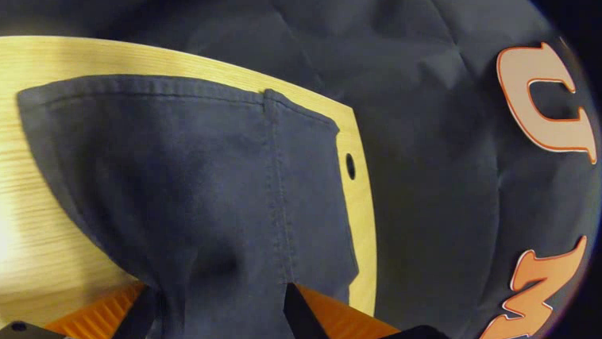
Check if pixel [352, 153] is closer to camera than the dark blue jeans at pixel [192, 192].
no
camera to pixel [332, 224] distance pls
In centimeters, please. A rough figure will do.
36 centimeters
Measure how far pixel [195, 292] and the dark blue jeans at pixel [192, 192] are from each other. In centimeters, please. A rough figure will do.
8 centimeters
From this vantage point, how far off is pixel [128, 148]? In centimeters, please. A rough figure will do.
13 centimeters
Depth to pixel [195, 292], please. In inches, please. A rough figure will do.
6 inches
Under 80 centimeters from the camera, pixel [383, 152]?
yes
